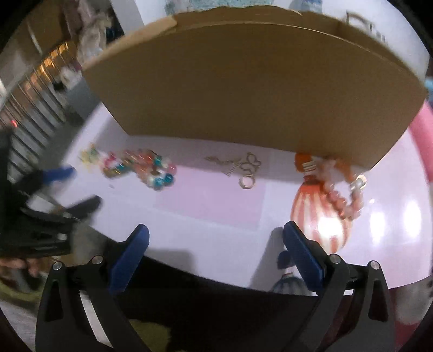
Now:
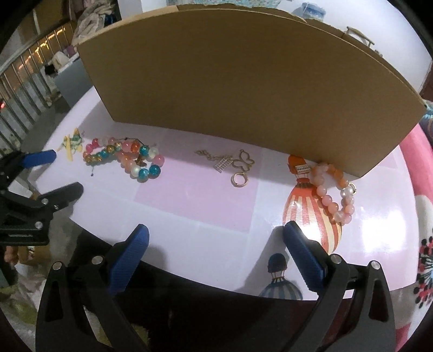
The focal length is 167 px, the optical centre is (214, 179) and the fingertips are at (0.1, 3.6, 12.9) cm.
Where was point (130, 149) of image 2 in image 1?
[145, 160]
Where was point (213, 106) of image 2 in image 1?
[216, 113]
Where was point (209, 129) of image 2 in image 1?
[217, 135]
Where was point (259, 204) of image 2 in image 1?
[267, 203]
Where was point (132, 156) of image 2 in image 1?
[147, 167]
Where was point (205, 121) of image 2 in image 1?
[212, 128]
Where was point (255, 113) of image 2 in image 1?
[257, 117]
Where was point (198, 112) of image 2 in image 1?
[204, 120]
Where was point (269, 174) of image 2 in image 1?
[277, 174]
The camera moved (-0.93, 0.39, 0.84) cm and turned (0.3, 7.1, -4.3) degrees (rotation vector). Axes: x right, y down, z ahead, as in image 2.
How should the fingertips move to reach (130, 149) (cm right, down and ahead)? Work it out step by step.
Match in image 1: (145, 160)
Lens distortion: too large to triangulate
Estimated depth ≈ 13.4 cm
Right of the camera ≈ -7.5 cm
Down from the camera ≈ -2.6 cm
Offset = (right, down, depth) - fingertips = (-7.5, -2.6, 13.4) - (0.1, 3.6, 12.9) = (-7.6, -6.2, 0.5) cm
Between the fingers? no
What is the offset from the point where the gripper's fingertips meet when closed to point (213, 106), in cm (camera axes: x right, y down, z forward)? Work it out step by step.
Match in image 1: (216, 113)
Lens distortion: small
Without the rotation = (216, 113) rotated by (-0.3, -7.1, 4.3) degrees = (200, 113)
Shift in x = 200 - 213 = -13 px
Pixels from centre = 200 - 214 = -14 px
Depth = (focal length * move right - pixels from centre * move ahead) / shift = (167 * (-0.93) - (-14) * 0.84) / (-13) = (-155.31 - (-11.76)) / (-13) = -143.55 / (-13) = 11.0 cm
Right of the camera ≈ -0.1 cm
Down from the camera ≈ -5.2 cm
Offset = (right, down, depth) - fingertips = (-0.1, -5.2, 11.0) - (0.1, 3.6, 12.9) = (-0.2, -8.8, -1.9) cm
Between the fingers? no
